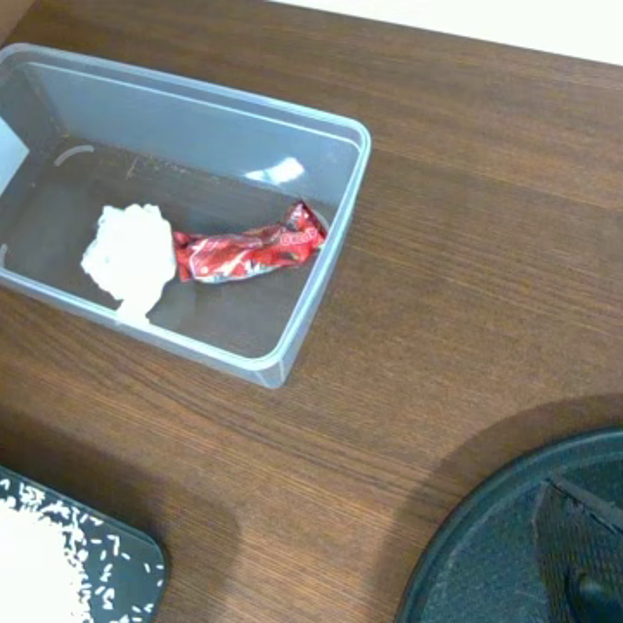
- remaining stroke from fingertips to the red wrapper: 13.3 in.
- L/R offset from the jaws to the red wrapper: Left: 1.4 in.
